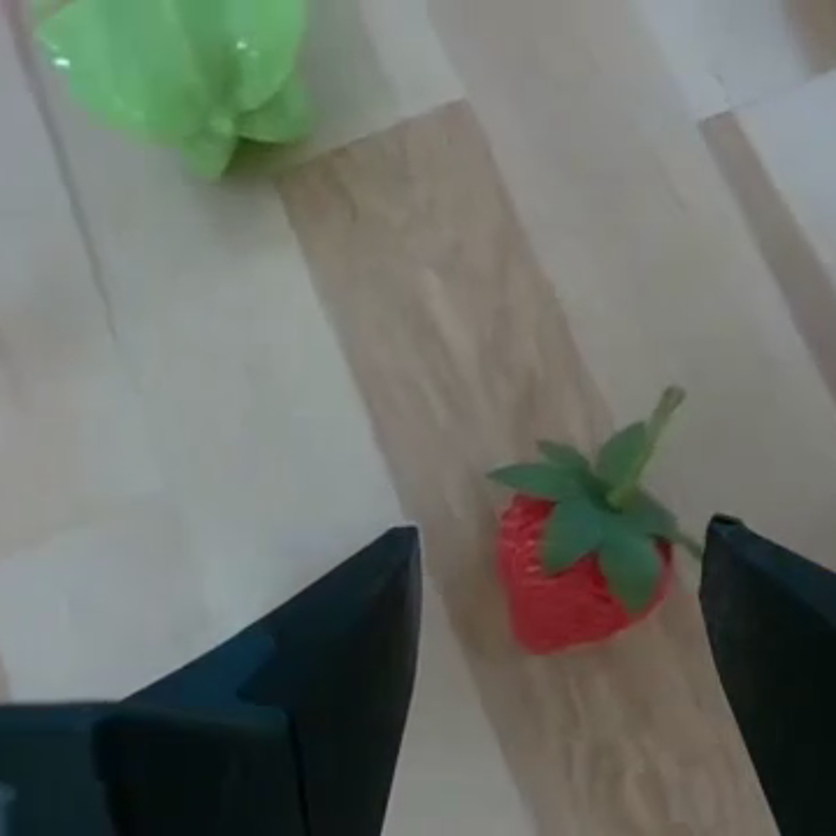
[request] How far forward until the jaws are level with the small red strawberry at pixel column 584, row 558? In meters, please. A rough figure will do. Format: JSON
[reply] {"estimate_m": 0.01}
